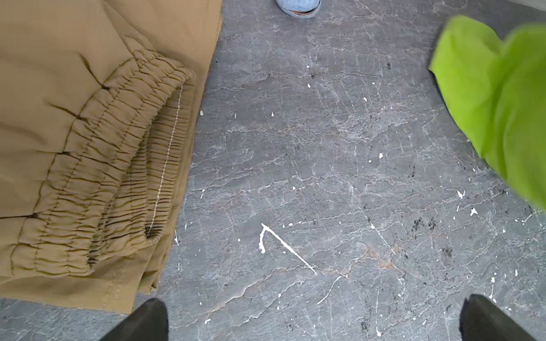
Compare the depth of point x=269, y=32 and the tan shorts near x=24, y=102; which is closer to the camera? The tan shorts near x=24, y=102 is nearer the lens.
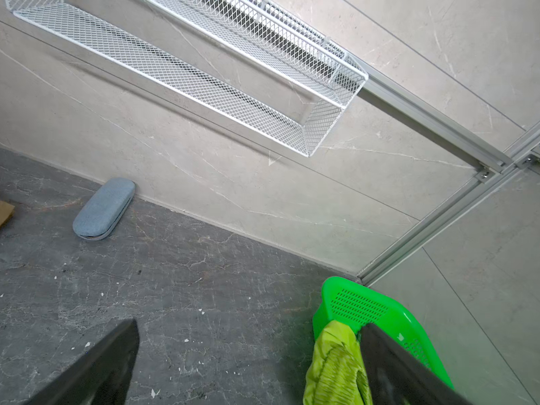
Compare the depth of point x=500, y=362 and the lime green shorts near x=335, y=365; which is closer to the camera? The lime green shorts near x=335, y=365 is nearer the lens.
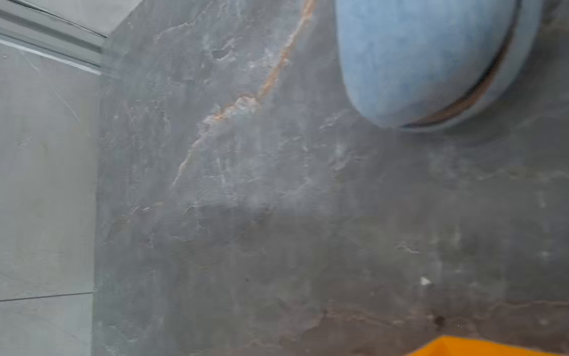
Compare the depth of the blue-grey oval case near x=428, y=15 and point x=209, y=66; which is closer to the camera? The blue-grey oval case near x=428, y=15 is nearer the lens.
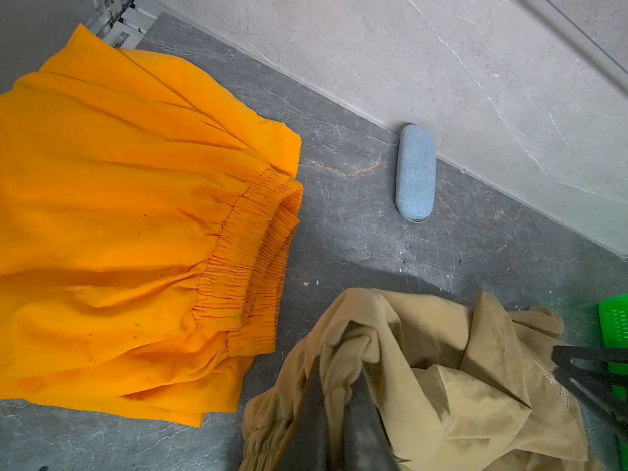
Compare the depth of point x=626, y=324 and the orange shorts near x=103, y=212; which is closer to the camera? The orange shorts near x=103, y=212 is nearer the lens.
